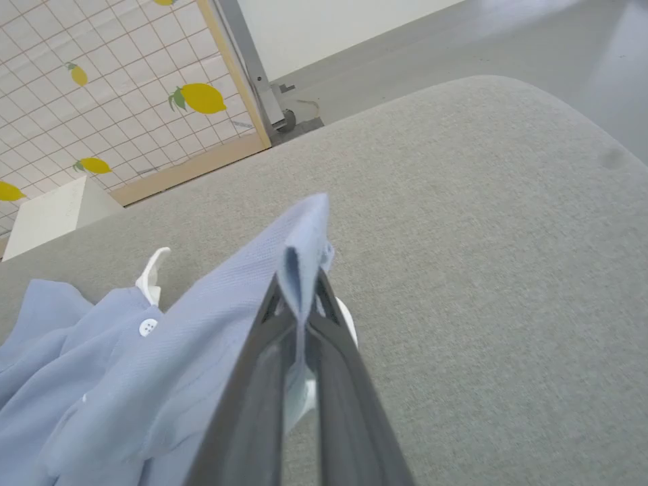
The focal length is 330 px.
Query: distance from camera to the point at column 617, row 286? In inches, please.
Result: 8.9 inches
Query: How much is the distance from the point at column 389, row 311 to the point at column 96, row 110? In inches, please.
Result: 31.6 inches
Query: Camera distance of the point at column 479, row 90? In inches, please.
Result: 13.9 inches
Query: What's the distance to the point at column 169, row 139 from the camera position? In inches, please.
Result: 31.6 inches
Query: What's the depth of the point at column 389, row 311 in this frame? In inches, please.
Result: 9.2 inches
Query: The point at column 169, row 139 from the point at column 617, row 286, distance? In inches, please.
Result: 34.1 inches
